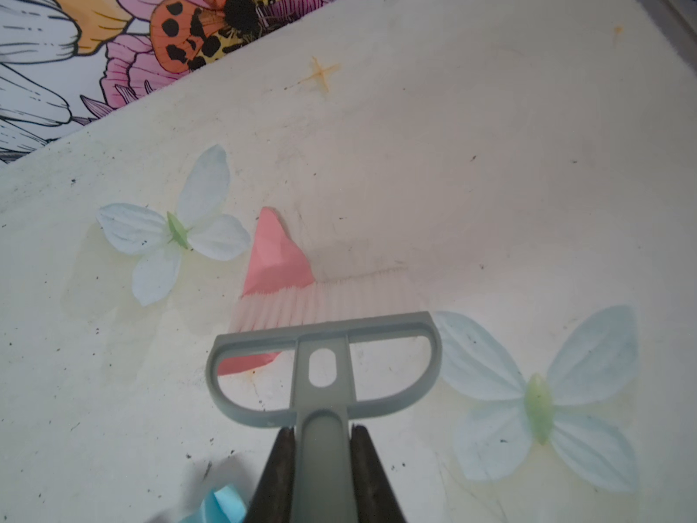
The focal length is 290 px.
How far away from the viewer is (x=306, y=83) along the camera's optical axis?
21.6 cm

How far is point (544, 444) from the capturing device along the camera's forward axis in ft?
0.515

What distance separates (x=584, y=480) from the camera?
153 millimetres

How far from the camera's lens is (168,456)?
16.3 centimetres

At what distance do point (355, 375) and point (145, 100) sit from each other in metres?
0.250

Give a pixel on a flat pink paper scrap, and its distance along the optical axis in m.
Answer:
(275, 258), 0.184 m

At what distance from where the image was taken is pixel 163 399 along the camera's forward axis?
0.559ft

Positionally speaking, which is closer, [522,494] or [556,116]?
[522,494]

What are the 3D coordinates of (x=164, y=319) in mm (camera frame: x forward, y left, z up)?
(182, 123, -36)

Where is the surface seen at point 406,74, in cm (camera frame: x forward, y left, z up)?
(21.3, -3.8, 12.0)

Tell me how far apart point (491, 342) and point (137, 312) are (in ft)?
0.729

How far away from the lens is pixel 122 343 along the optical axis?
18.0cm

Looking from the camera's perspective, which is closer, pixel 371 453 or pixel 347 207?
pixel 371 453

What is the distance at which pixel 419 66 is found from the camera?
0.213 meters

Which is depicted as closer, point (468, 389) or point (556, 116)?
point (468, 389)

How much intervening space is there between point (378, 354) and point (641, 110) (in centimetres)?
20.8

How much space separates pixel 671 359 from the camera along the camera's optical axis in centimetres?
16.4

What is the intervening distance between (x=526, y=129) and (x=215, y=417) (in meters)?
0.254

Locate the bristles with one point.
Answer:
[321,299]
